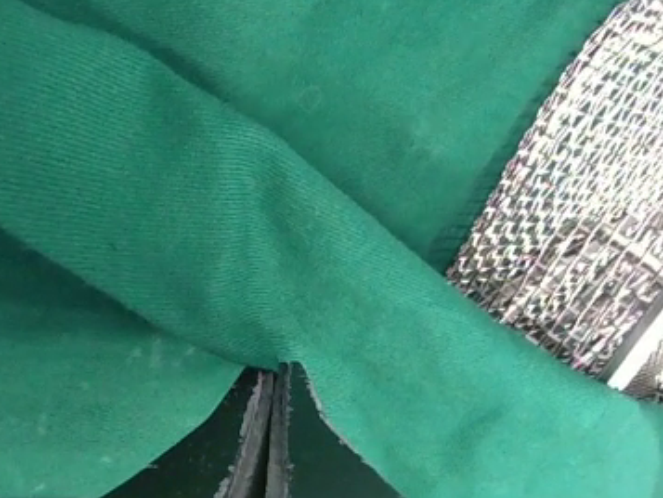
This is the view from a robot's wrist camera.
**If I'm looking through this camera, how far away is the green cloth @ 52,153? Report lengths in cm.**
about 11.7 centimetres

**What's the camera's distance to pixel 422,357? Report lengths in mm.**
about 172 millimetres

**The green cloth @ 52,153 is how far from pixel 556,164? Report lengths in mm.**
about 133 millimetres

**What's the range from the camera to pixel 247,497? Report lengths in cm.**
about 8.0 centimetres

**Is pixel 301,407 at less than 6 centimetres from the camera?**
no

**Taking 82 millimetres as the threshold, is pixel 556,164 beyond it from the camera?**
yes

